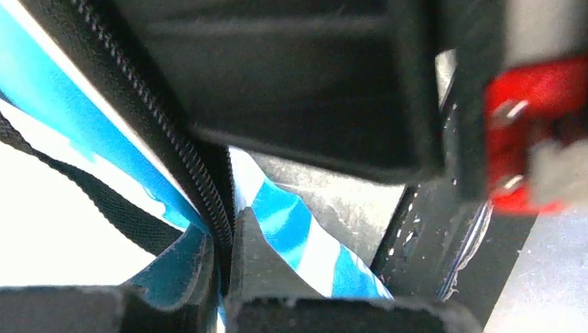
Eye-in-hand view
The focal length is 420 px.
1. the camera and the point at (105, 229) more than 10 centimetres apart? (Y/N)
Y
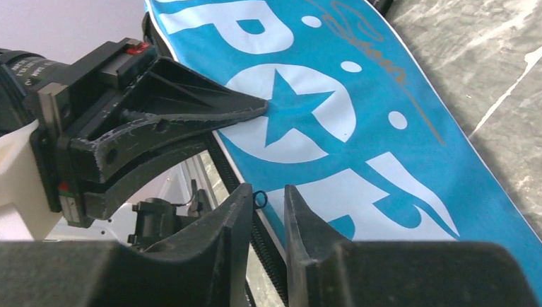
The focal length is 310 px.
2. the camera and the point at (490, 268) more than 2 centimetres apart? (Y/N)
Y
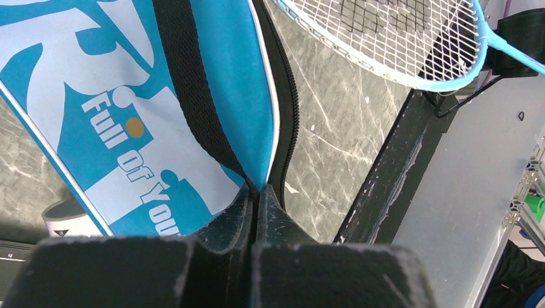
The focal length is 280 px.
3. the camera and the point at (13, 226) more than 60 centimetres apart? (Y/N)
N
